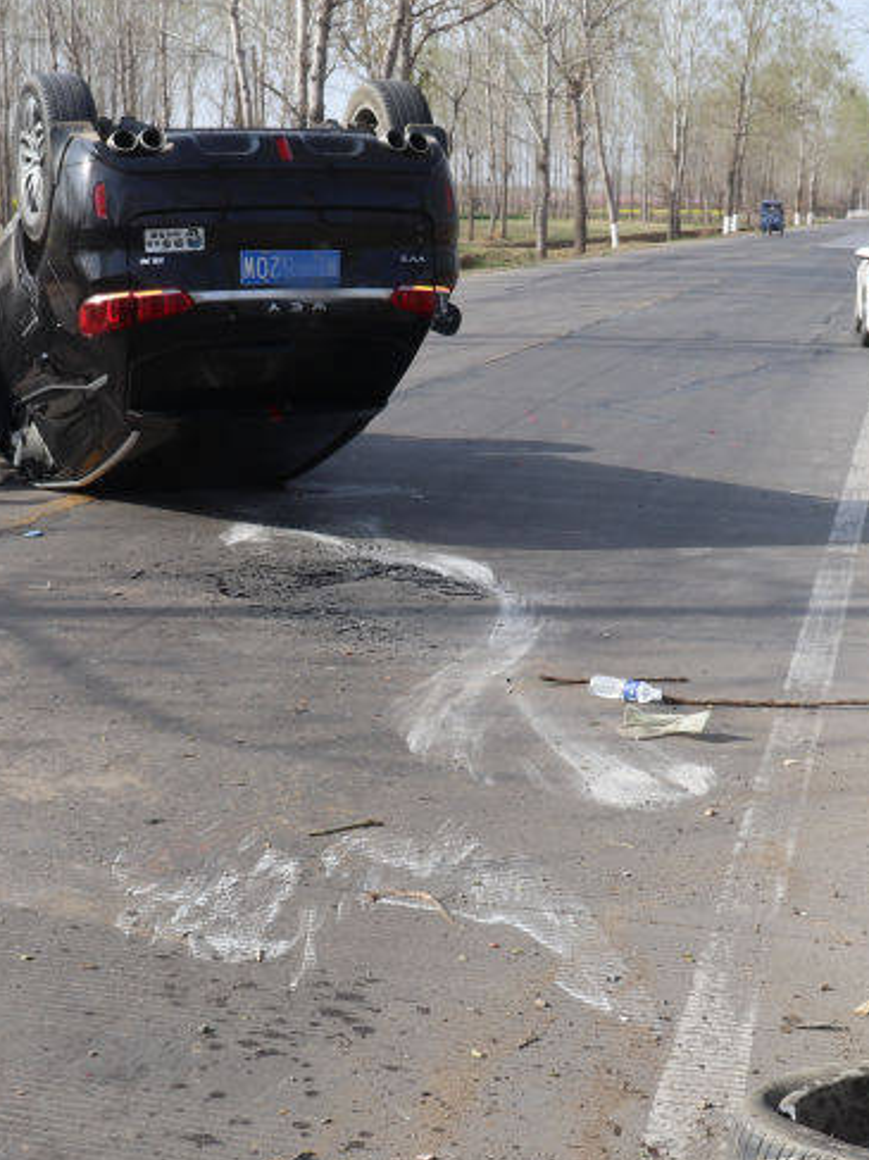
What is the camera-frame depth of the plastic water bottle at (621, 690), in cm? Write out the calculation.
Opposite edges: (587, 686), (665, 695)
True size parallel to the image plane ≈ 29.2 cm
Size in the image = √((665 - 587)² + (695 - 686)²) = 79 px
Focal length ≈ 1840 px
Distance = focal length × true size / size in the image = 1840 × 29.2 / 79 = 680.1 cm
